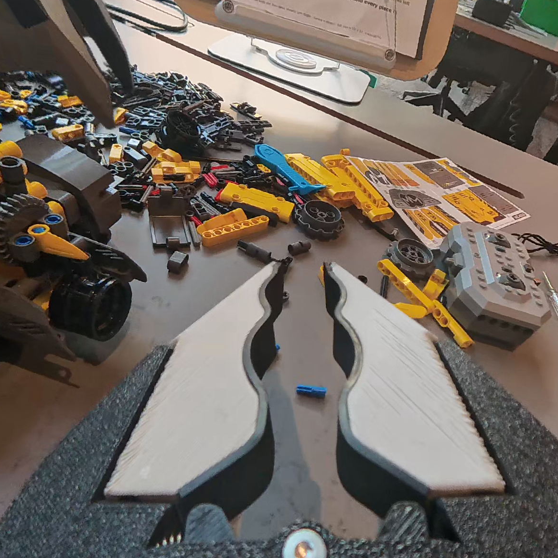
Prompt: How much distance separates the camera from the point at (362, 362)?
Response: Estimated at 3.5 inches.

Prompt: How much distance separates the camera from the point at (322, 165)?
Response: Estimated at 15.7 inches.

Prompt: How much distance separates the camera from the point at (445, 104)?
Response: Estimated at 95.2 inches.

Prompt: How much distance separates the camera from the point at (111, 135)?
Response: Estimated at 13.4 inches.

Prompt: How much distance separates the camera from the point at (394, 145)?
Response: Estimated at 18.6 inches.

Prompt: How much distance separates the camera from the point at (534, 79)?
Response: Estimated at 60.7 inches.

